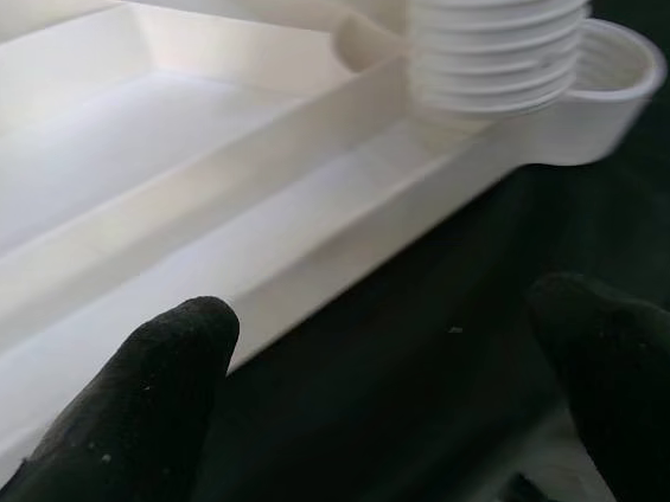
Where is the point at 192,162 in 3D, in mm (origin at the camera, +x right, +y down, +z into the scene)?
(-48, -30, 166)

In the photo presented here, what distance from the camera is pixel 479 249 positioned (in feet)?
0.552

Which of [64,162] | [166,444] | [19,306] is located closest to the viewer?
[166,444]

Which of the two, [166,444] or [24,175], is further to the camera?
[24,175]

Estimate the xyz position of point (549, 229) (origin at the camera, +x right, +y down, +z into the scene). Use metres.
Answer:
(0.077, -0.008, 0.173)

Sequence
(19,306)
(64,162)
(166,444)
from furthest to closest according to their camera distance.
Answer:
(64,162)
(19,306)
(166,444)

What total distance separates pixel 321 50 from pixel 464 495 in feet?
0.556

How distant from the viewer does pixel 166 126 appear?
194 millimetres

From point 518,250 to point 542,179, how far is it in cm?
3.7

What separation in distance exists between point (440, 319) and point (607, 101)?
0.295 feet

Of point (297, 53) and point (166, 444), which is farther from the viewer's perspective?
point (297, 53)

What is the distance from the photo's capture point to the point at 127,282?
0.145 metres

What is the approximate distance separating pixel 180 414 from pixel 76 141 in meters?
0.155

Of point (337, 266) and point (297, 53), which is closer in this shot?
point (337, 266)

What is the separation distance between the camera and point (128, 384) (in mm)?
67

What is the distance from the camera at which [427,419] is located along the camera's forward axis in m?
0.135

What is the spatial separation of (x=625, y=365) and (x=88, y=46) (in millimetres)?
219

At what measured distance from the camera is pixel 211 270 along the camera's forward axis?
5.77 inches

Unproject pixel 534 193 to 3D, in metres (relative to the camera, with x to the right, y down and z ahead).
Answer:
(0.075, -0.022, 0.181)

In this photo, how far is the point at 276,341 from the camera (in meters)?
0.150

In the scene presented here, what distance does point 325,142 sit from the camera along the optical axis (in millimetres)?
178

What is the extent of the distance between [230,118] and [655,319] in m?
0.167

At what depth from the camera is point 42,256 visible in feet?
0.503
